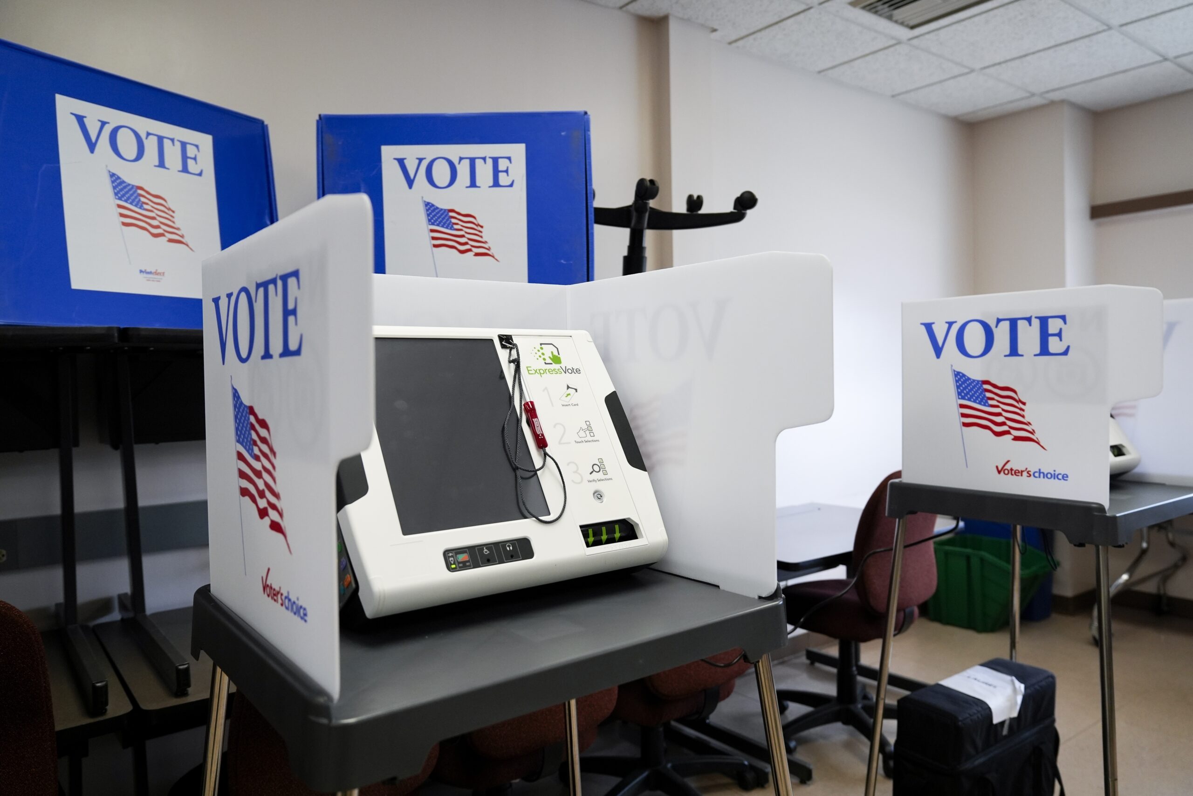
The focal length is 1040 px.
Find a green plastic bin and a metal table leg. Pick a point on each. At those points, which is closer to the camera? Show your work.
Green plastic bin: at (981, 581), depth ≈ 337.4 cm
Metal table leg: at (71, 624), depth ≈ 178.8 cm
Depths: 178.8 < 337.4
Closer to the camera: metal table leg
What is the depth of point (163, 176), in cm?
160.4
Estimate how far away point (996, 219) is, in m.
3.985
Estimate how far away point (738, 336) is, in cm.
123.4
